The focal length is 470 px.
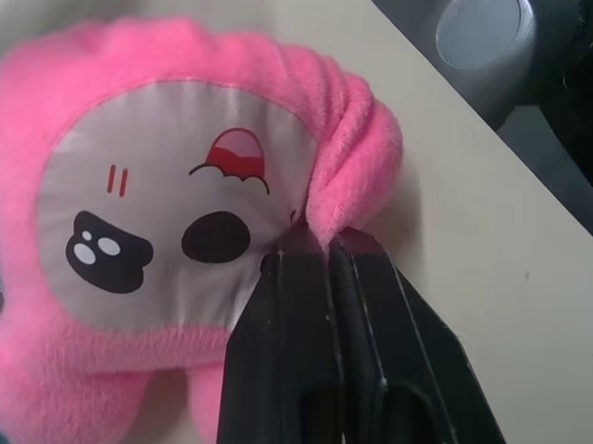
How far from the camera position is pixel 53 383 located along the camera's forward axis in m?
0.08

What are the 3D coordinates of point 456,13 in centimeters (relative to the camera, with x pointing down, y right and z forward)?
(-14.1, 10.7, 31.5)

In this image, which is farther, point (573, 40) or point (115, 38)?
point (573, 40)

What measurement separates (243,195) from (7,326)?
0.05 meters

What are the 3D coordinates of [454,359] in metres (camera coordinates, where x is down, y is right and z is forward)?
(0.019, 0.021, 0.065)

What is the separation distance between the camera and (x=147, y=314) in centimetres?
8.3

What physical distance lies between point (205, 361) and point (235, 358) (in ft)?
0.09

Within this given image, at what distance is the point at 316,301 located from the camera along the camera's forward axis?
0.07m

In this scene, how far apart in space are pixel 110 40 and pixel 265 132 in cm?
3.3

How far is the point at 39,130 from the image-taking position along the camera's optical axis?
7.6 centimetres

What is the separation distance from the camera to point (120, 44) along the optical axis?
81 millimetres

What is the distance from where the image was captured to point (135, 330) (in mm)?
83

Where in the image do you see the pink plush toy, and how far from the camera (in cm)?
(174, 218), 7.8 cm

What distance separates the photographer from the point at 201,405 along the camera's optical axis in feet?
0.33

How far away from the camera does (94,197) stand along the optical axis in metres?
0.07

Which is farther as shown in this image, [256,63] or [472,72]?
[472,72]

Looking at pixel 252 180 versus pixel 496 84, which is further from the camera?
pixel 496 84
